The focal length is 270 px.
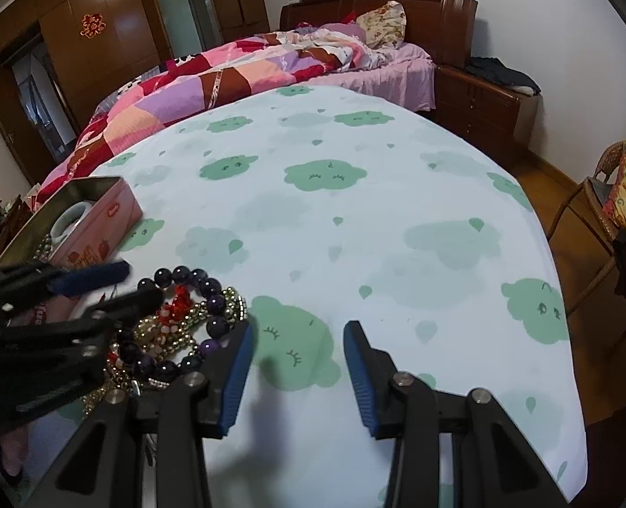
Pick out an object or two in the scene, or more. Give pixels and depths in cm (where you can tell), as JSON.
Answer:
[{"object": "dark purple bead bracelet", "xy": [210, 298]}, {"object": "patchwork quilt", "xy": [223, 82], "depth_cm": 81.9}, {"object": "pink tin box", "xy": [99, 232], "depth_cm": 18.8}]

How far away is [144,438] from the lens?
0.192 feet

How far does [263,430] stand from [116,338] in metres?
0.099

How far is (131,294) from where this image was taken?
124 mm

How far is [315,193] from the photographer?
213 mm

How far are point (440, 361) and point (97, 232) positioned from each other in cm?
27.4

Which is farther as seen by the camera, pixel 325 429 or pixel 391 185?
pixel 391 185

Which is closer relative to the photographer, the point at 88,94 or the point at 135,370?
the point at 135,370

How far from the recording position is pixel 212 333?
5.42 inches

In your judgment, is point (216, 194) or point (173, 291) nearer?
point (173, 291)

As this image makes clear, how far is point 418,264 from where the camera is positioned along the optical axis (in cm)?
15.6

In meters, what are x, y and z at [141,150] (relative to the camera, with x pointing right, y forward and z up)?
(-0.262, 0.337, 0.163)

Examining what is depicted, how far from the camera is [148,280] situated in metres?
0.157

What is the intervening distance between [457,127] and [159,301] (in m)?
1.592

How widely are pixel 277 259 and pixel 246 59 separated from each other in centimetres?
120.8

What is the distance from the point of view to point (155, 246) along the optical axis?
0.201 metres

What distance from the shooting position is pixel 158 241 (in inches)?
8.08

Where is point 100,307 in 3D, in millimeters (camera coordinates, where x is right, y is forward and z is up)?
(-108, 106, -27)
